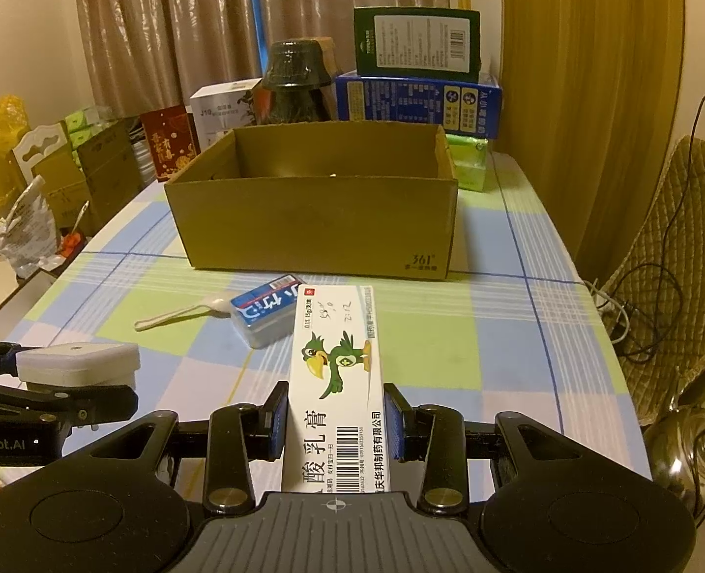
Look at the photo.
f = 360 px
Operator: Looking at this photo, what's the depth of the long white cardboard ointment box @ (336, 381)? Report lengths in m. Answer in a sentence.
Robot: In this image, the depth of the long white cardboard ointment box @ (336, 381) is roughly 0.130 metres.
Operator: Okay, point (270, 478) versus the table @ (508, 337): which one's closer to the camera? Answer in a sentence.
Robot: Point (270, 478) and the table @ (508, 337) differ in depth, and the closer of them is point (270, 478).
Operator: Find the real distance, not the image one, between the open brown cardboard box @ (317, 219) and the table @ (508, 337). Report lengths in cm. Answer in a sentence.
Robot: The open brown cardboard box @ (317, 219) and the table @ (508, 337) are 23.5 centimetres apart.
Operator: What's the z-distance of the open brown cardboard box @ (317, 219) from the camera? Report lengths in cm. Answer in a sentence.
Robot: The open brown cardboard box @ (317, 219) is at a depth of 38.8 centimetres.
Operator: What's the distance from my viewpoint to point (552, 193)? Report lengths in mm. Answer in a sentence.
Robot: In this image, the depth of point (552, 193) is roughly 791 millimetres.
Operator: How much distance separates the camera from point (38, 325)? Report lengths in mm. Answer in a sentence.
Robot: The range from the camera to point (38, 325) is 383 millimetres.
